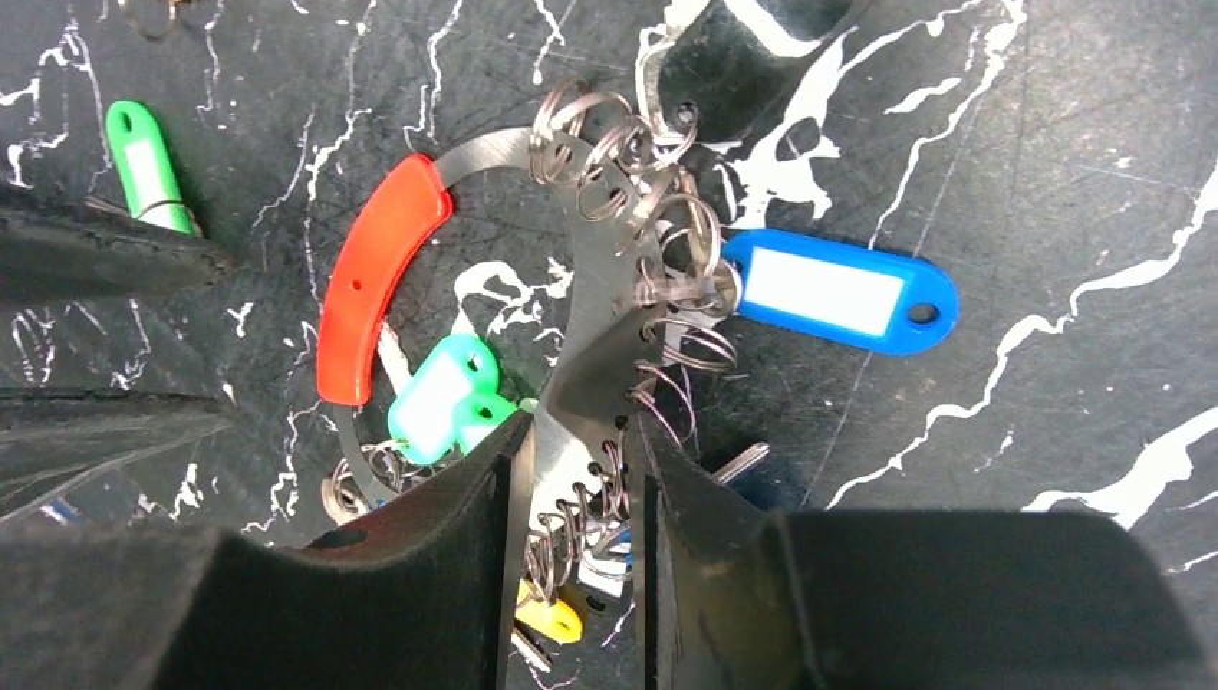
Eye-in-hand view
What is the direct line distance between the single green tag at <144, 167> and the blue tag at <839, 292>?
a) 114 millimetres b) 352 millimetres c) 200 millimetres
c)
Tell me how long the blue tag at <839, 292> is, end to end.
a) 15 millimetres b) 26 millimetres c) 44 millimetres
c)
How wide must the gripper open to fit around the blue tag at <839, 292> in mm?
20 millimetres
Is the blue tag at <839, 292> nearer the camera than the single green tag at <144, 167>, or is it the reverse?
a) the blue tag b) the single green tag
a)
